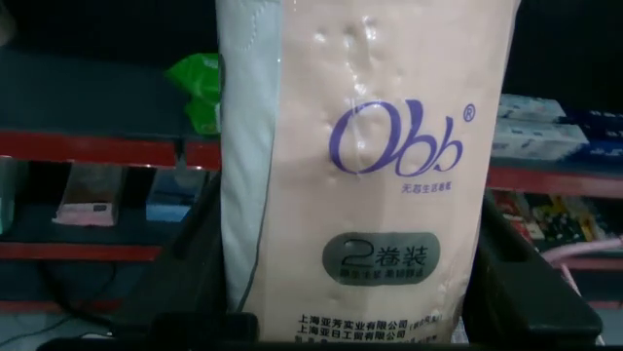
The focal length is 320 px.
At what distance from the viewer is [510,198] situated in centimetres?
95.7

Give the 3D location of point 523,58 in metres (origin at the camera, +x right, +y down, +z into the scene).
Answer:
(0.447, -0.244, 0.665)

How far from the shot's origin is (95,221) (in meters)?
0.736

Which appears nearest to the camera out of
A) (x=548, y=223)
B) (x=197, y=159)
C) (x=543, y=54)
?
(x=197, y=159)

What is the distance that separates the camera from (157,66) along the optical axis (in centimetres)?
49.4

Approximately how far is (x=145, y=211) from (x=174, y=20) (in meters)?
0.456

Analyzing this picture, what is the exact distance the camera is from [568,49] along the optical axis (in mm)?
660

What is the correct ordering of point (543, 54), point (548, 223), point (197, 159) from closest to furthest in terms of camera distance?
point (197, 159) → point (543, 54) → point (548, 223)

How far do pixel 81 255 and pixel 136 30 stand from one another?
530 mm

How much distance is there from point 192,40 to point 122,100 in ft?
0.526

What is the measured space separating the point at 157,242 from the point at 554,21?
95.7 cm

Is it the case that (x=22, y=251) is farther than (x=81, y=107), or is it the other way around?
(x=22, y=251)

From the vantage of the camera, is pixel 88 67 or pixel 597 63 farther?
pixel 597 63

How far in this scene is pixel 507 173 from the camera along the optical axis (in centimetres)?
49.0

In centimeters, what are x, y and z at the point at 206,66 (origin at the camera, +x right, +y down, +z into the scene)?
(-11.1, -11.7, 34.4)

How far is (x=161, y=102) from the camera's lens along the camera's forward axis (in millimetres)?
457

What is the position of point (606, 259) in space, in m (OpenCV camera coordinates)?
(0.841, 0.237, 0.901)

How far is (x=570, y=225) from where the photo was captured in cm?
94.2

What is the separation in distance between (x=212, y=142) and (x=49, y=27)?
0.350 meters

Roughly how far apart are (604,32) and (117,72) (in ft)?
2.971

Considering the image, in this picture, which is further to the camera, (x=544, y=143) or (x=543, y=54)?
(x=543, y=54)

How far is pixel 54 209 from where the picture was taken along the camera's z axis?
2.462 ft

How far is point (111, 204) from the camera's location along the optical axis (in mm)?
748
